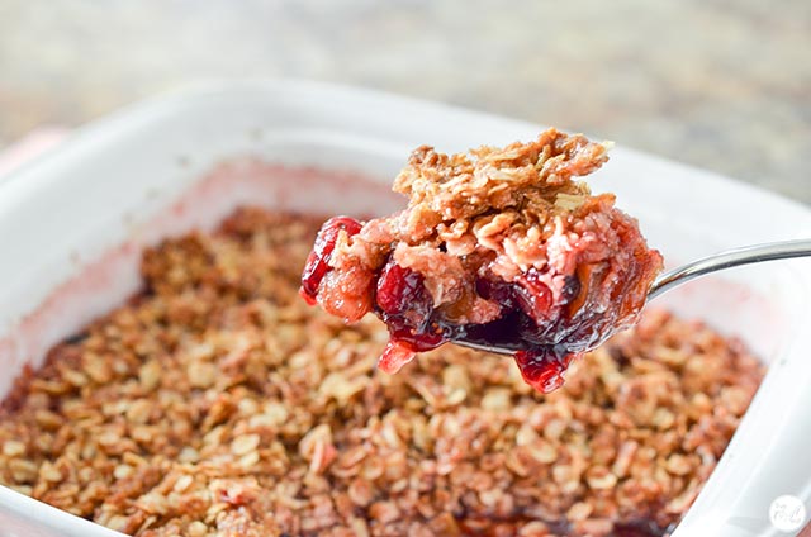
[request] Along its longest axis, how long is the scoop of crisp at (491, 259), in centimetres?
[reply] 8.0 cm
